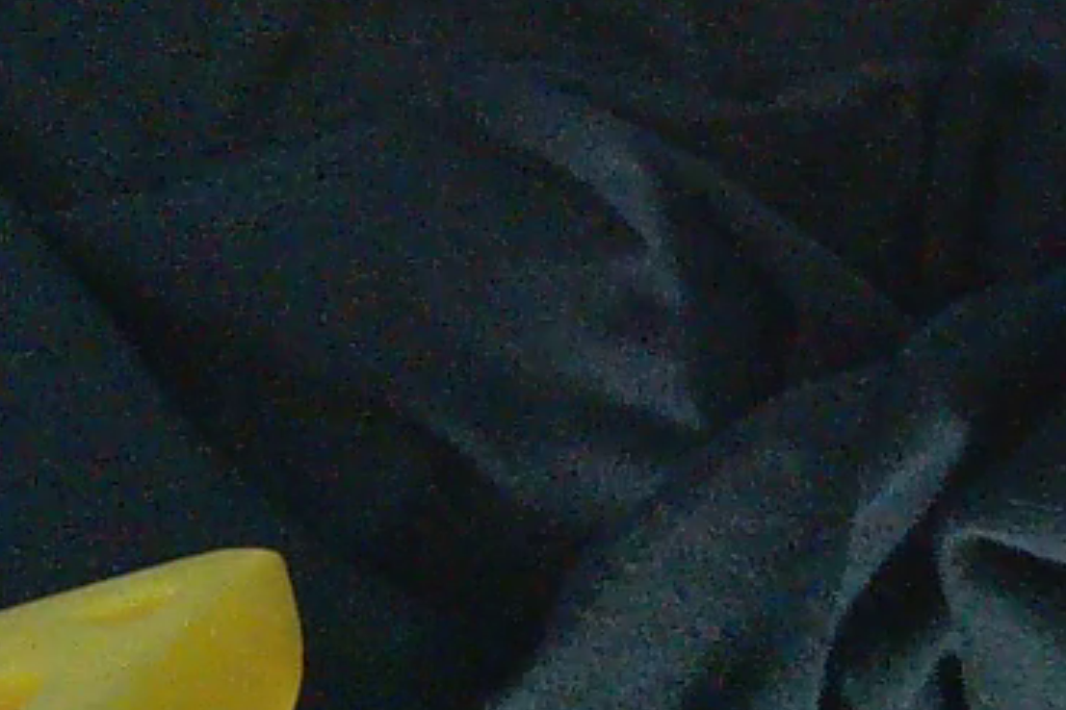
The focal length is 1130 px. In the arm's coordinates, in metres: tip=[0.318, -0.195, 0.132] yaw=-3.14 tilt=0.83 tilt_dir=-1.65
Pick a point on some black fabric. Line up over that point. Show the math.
Black fabric: pixel (715, 266)
Where the gripper would land: (673, 621)
Error right in the image ~ 0.009 m
Error up in the image ~ 0.056 m
Image right, in the arm's axes = (cos(yaw), sin(yaw)) = (cos(-3.14), sin(-3.14)) = (-1.000, -0.002)
Image up, in the arm's axes = (-sin(yaw), cos(yaw)) = (0.002, -1.000)
Move = error right * image right + error up * image up = 0.009 * (-1.000, -0.002) + 0.056 * (0.002, -1.000) = (-0.009, -0.056) m
Target = tip + move = (0.318, -0.195) + (-0.009, -0.056) = (0.309, -0.251) m
Distance to move = sqrt((-0.009)**2 + (-0.056)**2) = 0.057 m
Lined up before moving (within 0.02 m)? 0.057 >= 0.02, so no
